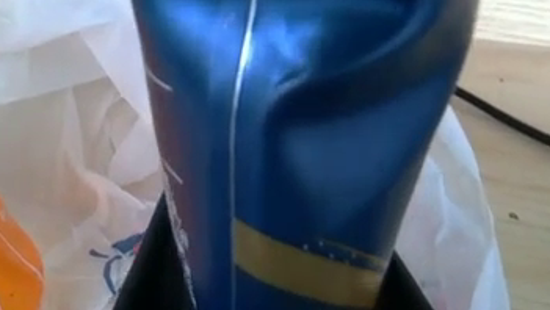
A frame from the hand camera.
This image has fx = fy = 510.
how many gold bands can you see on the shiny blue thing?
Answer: there's one wide gold band on it.
what depth is point <531, 124> at
Answer in cm. Round it.
Answer: ~28cm
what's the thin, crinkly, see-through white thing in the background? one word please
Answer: bag
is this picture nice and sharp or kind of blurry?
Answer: it's kind of blurry, with soft edges and not much fine detail.
